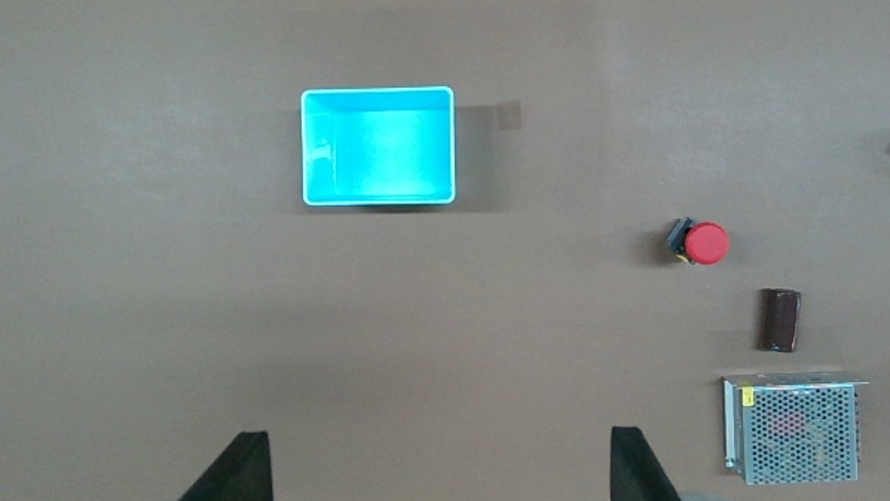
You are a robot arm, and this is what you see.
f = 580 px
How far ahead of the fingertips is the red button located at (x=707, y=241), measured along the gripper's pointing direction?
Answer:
14.6 in
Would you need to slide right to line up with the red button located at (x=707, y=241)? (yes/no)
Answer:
yes
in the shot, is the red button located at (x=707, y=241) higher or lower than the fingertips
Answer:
higher
